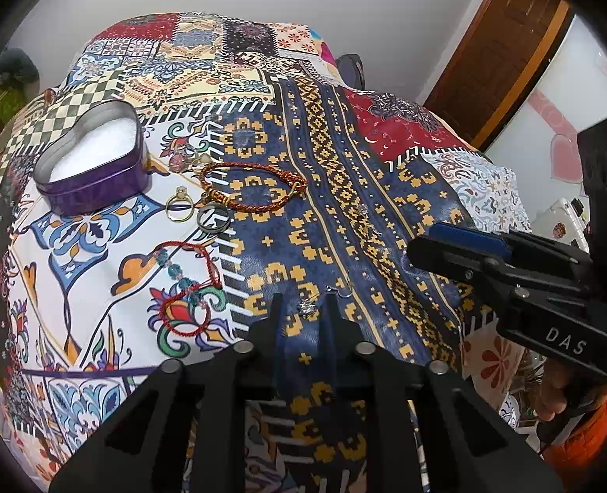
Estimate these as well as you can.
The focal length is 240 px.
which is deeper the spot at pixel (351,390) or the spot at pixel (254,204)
The spot at pixel (254,204)

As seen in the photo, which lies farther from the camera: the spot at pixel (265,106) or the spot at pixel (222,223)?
The spot at pixel (265,106)

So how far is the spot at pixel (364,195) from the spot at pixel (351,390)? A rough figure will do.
17 cm

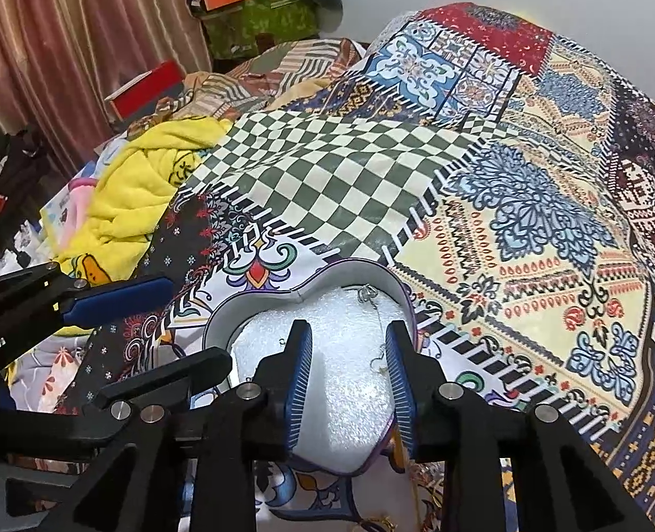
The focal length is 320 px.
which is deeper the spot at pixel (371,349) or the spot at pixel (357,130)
The spot at pixel (357,130)

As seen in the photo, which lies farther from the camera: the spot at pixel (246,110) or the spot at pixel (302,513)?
The spot at pixel (246,110)

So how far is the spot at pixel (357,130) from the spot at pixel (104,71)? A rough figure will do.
168 cm

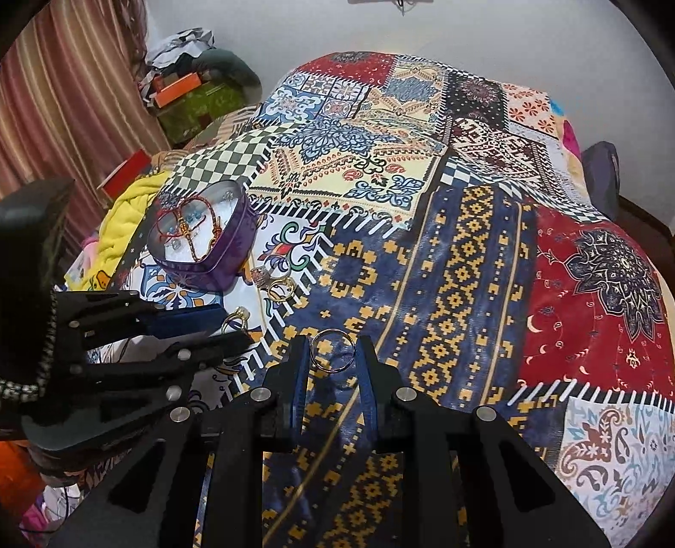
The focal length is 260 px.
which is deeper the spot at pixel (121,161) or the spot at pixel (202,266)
The spot at pixel (121,161)

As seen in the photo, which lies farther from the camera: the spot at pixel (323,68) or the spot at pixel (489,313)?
The spot at pixel (323,68)

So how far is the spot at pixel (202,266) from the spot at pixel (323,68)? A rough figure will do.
62 cm

